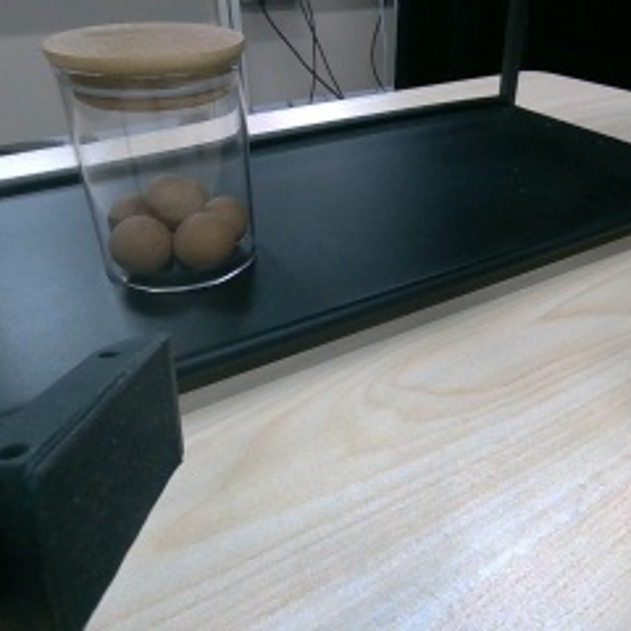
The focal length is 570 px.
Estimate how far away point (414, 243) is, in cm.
26.3
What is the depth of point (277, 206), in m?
0.292
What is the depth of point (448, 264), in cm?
24.7
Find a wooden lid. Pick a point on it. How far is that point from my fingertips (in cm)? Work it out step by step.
Where the fingertips would meet: at (424, 353), depth: about 11.4 cm
Wooden lid: at (153, 48), depth: about 18.7 cm
Ahead = object depth - fingertip depth = 18.7 - 11.4 = 7.3 cm
Right of the fingertips: about -8.3 cm
Down from the fingertips: about -9.6 cm
Distance = sqrt(ahead^2 + right^2 + down^2) = sqrt(7.3^2 + (-8.3)^2 + (-9.6)^2) = 14.6 cm
